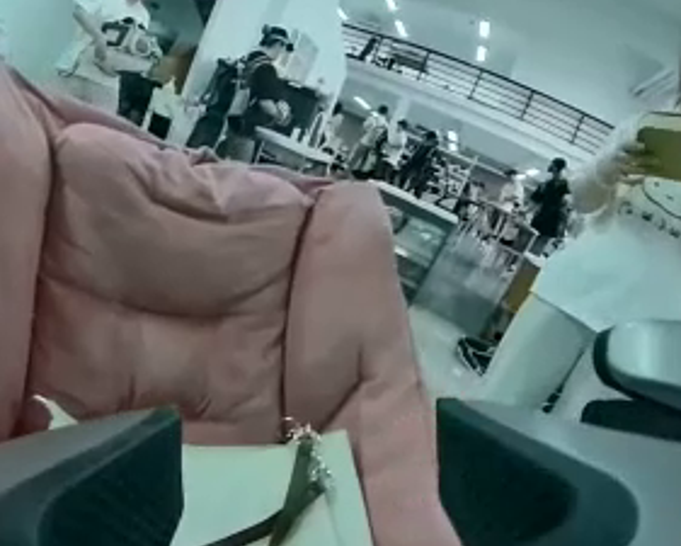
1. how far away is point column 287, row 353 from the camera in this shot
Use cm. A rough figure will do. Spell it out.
fifty-two centimetres
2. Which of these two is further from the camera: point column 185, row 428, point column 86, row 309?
point column 185, row 428
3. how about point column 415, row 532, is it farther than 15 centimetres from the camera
yes
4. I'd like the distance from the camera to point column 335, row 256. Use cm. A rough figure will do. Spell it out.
fifty-four centimetres
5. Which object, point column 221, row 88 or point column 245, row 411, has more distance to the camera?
point column 221, row 88
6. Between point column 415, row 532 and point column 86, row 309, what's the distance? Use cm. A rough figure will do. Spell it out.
forty-five centimetres
